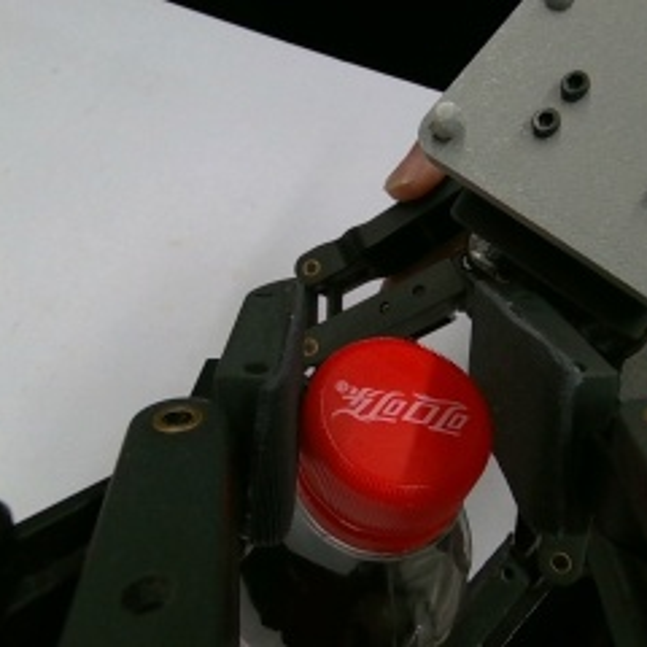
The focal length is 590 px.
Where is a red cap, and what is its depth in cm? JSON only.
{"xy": [397, 413], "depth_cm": 9.4}
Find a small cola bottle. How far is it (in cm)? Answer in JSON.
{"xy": [362, 580], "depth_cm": 11.0}
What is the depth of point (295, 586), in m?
0.11
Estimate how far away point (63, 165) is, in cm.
36.5
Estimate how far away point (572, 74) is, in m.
0.10
